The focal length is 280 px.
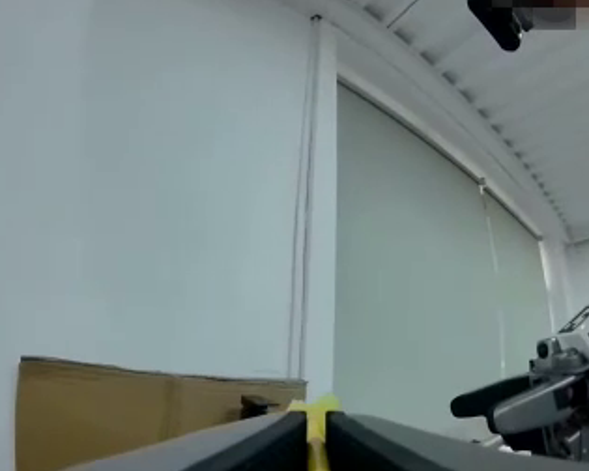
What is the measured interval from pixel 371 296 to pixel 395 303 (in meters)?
0.162

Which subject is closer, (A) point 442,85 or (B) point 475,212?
(A) point 442,85

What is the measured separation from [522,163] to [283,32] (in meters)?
2.603

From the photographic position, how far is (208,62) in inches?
34.94

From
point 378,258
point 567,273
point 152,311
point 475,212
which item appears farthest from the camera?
point 567,273

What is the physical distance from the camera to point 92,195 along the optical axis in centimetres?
57.5

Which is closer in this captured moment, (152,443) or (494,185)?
(152,443)

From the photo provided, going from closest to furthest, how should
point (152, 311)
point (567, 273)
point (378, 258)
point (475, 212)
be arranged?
point (152, 311)
point (378, 258)
point (475, 212)
point (567, 273)

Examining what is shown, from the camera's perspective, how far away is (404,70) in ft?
5.260

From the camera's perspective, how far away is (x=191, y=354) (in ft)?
1.852

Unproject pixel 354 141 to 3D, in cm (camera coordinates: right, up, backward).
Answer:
(30.9, 50.2, -145.7)

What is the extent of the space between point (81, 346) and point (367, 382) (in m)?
1.001

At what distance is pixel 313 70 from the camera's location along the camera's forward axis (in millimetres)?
1168

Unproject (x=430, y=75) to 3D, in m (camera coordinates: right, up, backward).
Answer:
(0.883, 1.090, -1.675)

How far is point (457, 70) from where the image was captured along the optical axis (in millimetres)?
1724

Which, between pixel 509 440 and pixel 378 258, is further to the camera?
pixel 378 258

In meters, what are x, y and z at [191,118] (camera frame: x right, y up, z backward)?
(-0.293, 0.340, -0.778)

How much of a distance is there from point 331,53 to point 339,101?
0.957 ft

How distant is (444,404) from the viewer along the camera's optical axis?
1.214 m

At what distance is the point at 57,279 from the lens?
48.0 cm

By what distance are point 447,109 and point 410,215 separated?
0.947 metres

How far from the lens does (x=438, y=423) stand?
1.156 meters

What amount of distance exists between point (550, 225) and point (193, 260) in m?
4.146
